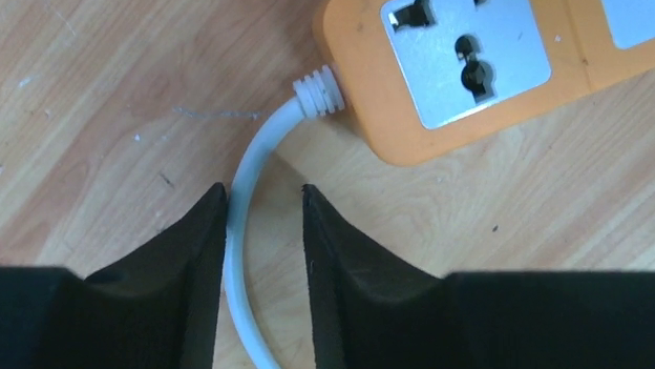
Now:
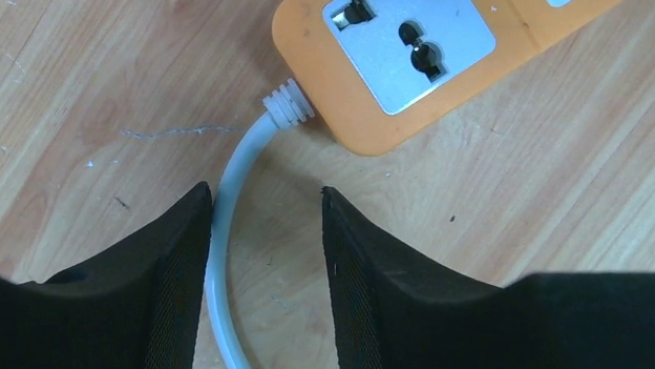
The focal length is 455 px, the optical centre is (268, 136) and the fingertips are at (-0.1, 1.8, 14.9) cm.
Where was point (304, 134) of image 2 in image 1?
[332, 128]
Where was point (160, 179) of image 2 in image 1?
[207, 160]
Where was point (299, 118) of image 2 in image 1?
[328, 108]
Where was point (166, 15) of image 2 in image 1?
out of view
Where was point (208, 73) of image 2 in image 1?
[271, 56]
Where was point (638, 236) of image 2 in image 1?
out of view
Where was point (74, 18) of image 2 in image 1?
out of view
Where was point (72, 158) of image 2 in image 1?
[119, 129]
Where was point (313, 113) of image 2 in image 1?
[343, 106]
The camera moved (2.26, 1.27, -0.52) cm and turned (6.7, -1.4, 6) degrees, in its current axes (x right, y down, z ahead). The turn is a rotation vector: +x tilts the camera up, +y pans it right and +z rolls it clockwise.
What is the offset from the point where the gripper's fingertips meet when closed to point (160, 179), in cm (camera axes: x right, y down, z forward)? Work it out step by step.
Match in image 1: (207, 160)
Lens distortion: small
With the camera's turn undone = (207, 160) rotated by (-6.7, 1.4, -6) degrees = (223, 219)
Disparity in x = 223 - 160 = 63 px
Pixels from centre = 223 - 268 = -45 px
Depth = (focal length * move right - pixels from centre * move ahead) / disparity = (455 * 2.26 - (-45) * (-0.52)) / 63 = (1028.3 - 23.4) / 63 = 1004.9 / 63 = 16.0 cm
Right of the camera = (x - centre x) * depth / focal length = (160 - 268) * 16.0 / 455 = -3.8 cm
Down from the camera = (y - centre y) * depth / focal length = (179 - 136) * 16.0 / 455 = 1.5 cm
Offset = (right, down, depth) - fingertips = (-3.8, 1.5, 16.0) - (-0.1, 1.8, 14.9) = (-3.7, -0.3, 1.1) cm
Between the fingers? maybe
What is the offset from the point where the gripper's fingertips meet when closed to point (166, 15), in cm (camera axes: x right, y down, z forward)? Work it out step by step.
Match in image 1: out of view, so can't triangulate
Depth by eye ≈ 14.9 cm
Right of the camera = (x - centre x) * depth / focal length = (166 - 268) * 14.9 / 455 = -3.3 cm
Down from the camera = (y - centre y) * depth / focal length = (15 - 136) * 14.9 / 455 = -4.0 cm
Offset = (right, down, depth) - fingertips = (-3.3, -4.0, 14.9) - (-0.1, 1.8, 14.9) = (-3.2, -5.8, 0.0) cm
Between the fingers? no
